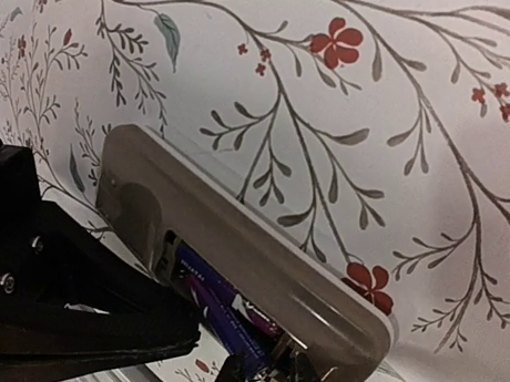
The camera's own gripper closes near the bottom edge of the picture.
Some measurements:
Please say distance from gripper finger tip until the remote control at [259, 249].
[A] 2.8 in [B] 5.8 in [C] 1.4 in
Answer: C
